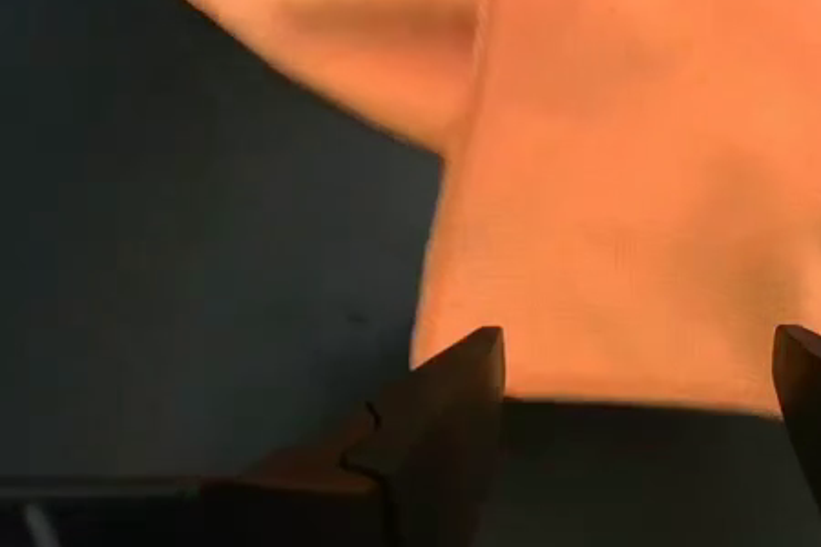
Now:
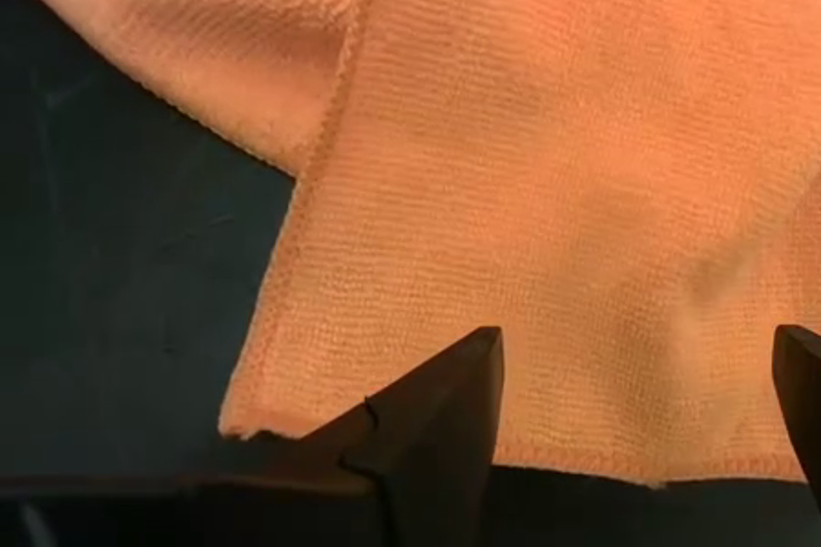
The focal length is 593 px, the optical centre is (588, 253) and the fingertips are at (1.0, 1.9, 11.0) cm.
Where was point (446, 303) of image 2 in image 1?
[584, 266]
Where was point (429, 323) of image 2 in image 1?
[571, 285]
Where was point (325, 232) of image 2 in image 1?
[474, 208]
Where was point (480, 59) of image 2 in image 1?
[604, 37]
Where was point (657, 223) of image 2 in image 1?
[780, 178]
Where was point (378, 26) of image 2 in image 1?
[505, 9]
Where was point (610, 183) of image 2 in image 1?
[732, 143]
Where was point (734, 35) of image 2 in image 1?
out of view
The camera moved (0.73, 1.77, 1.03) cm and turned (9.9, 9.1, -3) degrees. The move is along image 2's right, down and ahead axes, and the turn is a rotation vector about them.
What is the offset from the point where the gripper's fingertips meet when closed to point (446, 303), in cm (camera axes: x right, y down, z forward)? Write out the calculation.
In image 1: (584, 266)
Lens distortion: small
Corrected for the turn = (584, 266) rotated by (-9.9, -9.1, 3) degrees = (484, 368)
Parallax in y = 368 - 303 = 65 px
Pixels from centre = 368 - 253 = 115 px
Depth = (focal length * move down - pixels from centre * move ahead) / parallax = (593 * 1.77 - 115 * 1.03) / 65 = (1049.61 - 118.45) / 65 = 931.16 / 65 = 14.3 cm
Right of the camera = (x - centre x) * depth / focal length = (446 - 588) * 14.3 / 593 = -3.4 cm
Down from the camera = (y - centre y) * depth / focal length = (303 - 253) * 14.3 / 593 = 1.2 cm
Offset = (right, down, depth) - fingertips = (-3.4, 1.2, 14.3) - (1.0, 1.9, 11.0) = (-4.4, -0.7, 3.3) cm
Between the fingers? no
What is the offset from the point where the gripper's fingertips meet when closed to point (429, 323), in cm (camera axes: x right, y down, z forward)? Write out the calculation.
In image 1: (571, 285)
Lens distortion: small
Corrected for the turn = (571, 285) rotated by (-9.9, -9.1, 3) degrees = (469, 388)
Parallax in y = 388 - 323 = 65 px
Pixels from centre = 388 - 253 = 135 px
Depth = (focal length * move down - pixels from centre * move ahead) / parallax = (593 * 1.77 - 135 * 1.03) / 65 = (1049.61 - 139.05) / 65 = 910.56 / 65 = 14.0 cm
Right of the camera = (x - centre x) * depth / focal length = (429 - 588) * 14.0 / 593 = -3.8 cm
Down from the camera = (y - centre y) * depth / focal length = (323 - 253) * 14.0 / 593 = 1.7 cm
Offset = (right, down, depth) - fingertips = (-3.8, 1.7, 14.0) - (1.0, 1.9, 11.0) = (-4.8, -0.2, 3.0) cm
Between the fingers? no
